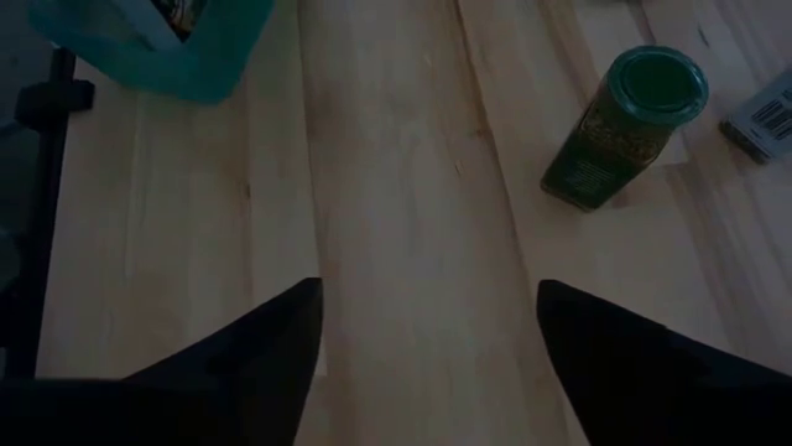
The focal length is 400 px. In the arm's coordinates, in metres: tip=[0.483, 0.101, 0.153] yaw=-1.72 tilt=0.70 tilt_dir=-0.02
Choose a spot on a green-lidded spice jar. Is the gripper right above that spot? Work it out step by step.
Green-lidded spice jar: at (652, 93)
Spot straight below the gripper: (441, 336)
Offset right in the image ≈ 0.102 m
Offset up in the image ≈ 0.101 m
Image right, in the arm's axes = (cos(yaw), sin(yaw)) = (cos(-1.72), sin(-1.72)) = (-0.149, -0.989)
Image up, in the arm's axes = (-sin(yaw), cos(yaw)) = (0.989, -0.149)
Move = offset right × image right + offset up × image up = 0.102 × (-0.149, -0.989) + 0.101 × (0.989, -0.149) = (0.085, -0.116) m
New position = tip + move = (0.483, 0.101) + (0.085, -0.116) = (0.568, -0.015) m
Distance to move = √(0.085² + (-0.116)²) = 0.144 m
Lined up (within 0.02 m)? 0.144 ≥ 0.02, so no
